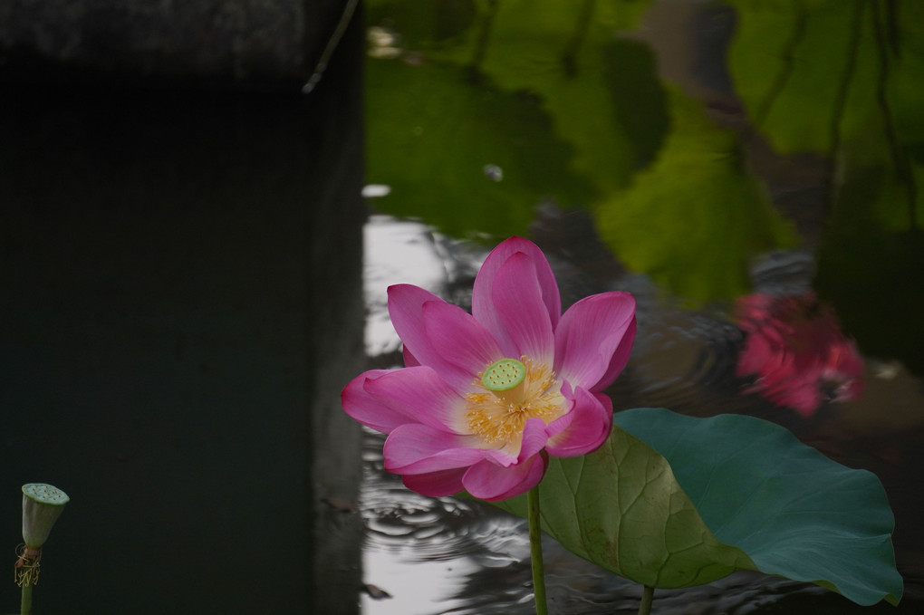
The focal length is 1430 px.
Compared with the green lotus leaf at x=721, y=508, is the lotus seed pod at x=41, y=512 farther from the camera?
No
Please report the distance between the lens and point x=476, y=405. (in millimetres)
Roughly 1126 millimetres
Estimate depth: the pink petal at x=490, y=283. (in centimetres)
Roughly 113.9 centimetres
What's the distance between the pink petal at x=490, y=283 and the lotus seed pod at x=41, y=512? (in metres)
Roughly 0.381 metres
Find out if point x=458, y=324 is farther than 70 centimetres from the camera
Yes
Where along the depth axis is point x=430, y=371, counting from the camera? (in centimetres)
Roughly 112.2 centimetres
